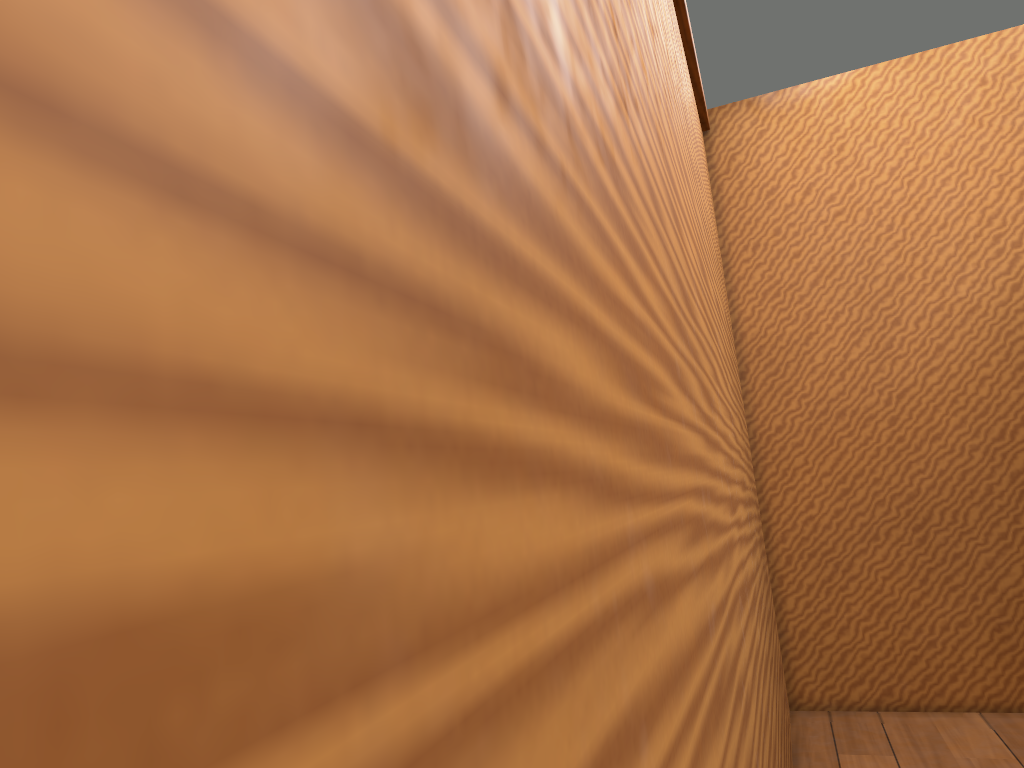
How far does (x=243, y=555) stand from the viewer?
90mm

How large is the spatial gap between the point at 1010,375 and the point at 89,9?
2243 millimetres

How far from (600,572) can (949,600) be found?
201.9 cm

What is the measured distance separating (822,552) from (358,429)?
6.928 feet

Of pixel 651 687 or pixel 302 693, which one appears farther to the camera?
pixel 651 687

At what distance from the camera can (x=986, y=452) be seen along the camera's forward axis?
73.29 inches

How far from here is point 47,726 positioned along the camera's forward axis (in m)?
0.06

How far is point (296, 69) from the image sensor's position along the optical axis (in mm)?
118

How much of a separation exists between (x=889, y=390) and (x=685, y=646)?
181.5cm

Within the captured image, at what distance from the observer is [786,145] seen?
211.9 cm

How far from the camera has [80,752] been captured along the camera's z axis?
0.219 feet

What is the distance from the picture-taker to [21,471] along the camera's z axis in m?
0.07

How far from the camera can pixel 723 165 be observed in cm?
217.9

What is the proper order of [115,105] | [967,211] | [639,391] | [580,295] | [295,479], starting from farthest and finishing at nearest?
[967,211], [639,391], [580,295], [295,479], [115,105]

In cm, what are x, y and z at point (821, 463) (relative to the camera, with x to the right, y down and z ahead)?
(87.8, 22.6, 199.8)

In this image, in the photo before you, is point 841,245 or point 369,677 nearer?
point 369,677

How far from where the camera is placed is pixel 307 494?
104mm

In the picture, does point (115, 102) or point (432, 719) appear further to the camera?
point (432, 719)

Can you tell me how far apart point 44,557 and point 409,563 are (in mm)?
70

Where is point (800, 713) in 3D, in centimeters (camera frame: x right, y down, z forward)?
(79.3, 90.6, 193.5)

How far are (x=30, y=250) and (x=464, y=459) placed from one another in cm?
10.1

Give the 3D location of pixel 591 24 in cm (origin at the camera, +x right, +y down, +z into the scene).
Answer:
(4.8, -21.7, 42.4)

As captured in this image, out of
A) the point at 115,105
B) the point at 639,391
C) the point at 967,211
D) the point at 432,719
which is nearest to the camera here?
the point at 115,105
